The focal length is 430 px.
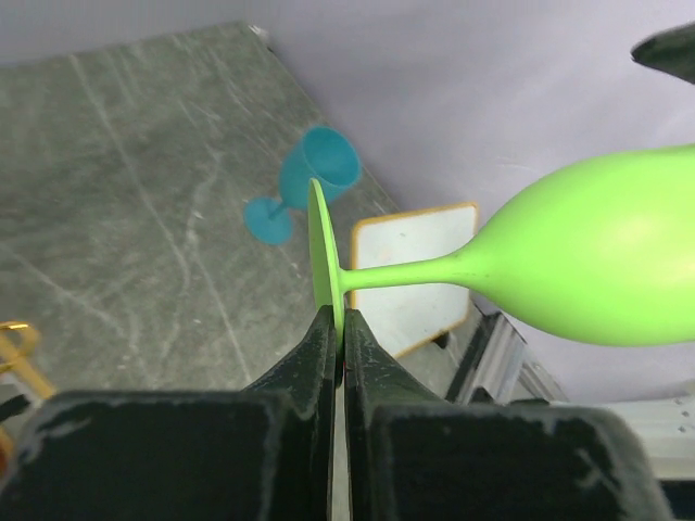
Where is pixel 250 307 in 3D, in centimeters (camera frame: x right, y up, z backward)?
(-12.2, -5.6, -53.9)

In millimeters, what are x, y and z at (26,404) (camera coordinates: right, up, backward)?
(-245, -108, -322)

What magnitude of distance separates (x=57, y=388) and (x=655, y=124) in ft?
2.549

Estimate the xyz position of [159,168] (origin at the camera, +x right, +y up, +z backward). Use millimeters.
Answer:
(-238, 120, -538)

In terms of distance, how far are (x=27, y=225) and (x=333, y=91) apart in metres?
0.549

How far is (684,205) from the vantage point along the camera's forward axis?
0.134m

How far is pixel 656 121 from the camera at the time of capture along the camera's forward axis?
57.1 cm

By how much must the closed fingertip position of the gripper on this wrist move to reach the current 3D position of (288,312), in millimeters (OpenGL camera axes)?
(-79, -46, -421)

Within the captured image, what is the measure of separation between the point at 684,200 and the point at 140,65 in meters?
0.644

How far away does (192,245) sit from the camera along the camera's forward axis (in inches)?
20.64

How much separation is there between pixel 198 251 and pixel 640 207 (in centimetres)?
48.0

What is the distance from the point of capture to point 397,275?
15.4 centimetres

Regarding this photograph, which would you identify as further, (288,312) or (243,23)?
(243,23)

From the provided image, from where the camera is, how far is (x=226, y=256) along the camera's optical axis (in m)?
0.547

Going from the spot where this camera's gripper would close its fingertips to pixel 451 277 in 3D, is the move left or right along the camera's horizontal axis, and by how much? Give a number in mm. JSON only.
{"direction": "right", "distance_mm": 37}

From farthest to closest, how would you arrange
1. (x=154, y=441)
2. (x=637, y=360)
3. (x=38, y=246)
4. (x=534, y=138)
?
(x=637, y=360) → (x=534, y=138) → (x=38, y=246) → (x=154, y=441)

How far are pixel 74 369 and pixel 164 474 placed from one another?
0.454m

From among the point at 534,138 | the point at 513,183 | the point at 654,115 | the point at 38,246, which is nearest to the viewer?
the point at 38,246

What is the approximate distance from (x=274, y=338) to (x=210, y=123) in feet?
1.067

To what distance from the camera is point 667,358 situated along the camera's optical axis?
74.7 cm

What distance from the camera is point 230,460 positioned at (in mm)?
32

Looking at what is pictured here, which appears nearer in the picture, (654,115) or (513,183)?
(654,115)

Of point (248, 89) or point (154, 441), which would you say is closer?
point (154, 441)

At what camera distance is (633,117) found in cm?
58.2

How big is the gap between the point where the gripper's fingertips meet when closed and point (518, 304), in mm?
60

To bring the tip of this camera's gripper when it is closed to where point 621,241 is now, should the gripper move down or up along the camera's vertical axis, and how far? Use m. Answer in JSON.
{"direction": "up", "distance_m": 0.026}

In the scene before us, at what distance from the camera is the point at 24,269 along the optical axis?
40.9cm
